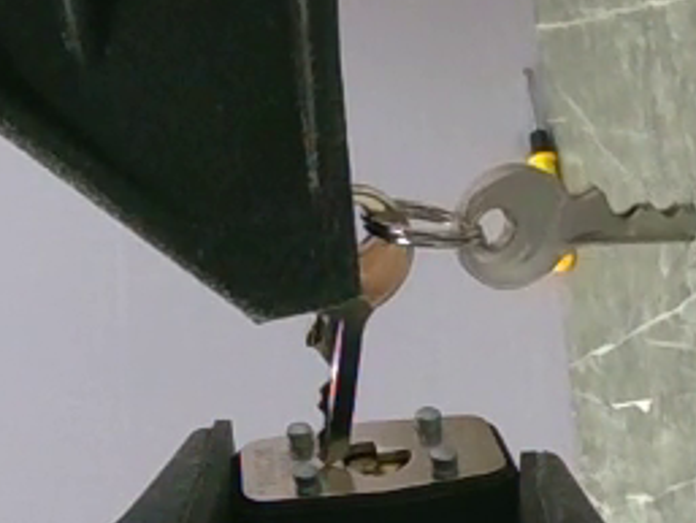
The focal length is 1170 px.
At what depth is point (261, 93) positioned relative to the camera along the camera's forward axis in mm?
116

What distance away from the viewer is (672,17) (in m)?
0.676

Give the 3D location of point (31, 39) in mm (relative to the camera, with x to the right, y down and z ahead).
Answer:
(-28, -20, 109)

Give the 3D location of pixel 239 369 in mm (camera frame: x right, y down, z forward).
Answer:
(-66, 68, 738)

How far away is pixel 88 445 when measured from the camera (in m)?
0.703

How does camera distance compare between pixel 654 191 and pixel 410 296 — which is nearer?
pixel 654 191

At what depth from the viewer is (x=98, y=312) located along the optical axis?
719mm

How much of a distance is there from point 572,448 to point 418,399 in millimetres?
117

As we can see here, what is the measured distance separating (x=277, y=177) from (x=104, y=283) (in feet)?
2.034

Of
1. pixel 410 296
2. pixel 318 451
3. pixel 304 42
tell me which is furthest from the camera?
pixel 410 296

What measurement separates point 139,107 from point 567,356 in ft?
2.355

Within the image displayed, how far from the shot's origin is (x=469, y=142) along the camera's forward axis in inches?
32.13

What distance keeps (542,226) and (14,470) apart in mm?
603

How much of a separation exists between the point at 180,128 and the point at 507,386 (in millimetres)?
693

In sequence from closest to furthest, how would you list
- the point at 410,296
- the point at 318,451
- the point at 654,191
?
the point at 318,451
the point at 654,191
the point at 410,296

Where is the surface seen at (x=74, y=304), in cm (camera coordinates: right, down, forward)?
(-16.2, 2.7, 71.5)

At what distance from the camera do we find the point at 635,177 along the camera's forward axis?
28.18 inches

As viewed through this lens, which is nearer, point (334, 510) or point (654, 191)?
point (334, 510)

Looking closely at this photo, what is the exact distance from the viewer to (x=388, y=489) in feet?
0.430

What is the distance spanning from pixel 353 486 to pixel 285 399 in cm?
61.5

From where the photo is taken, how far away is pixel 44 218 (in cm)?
71.9

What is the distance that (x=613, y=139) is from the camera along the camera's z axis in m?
0.739
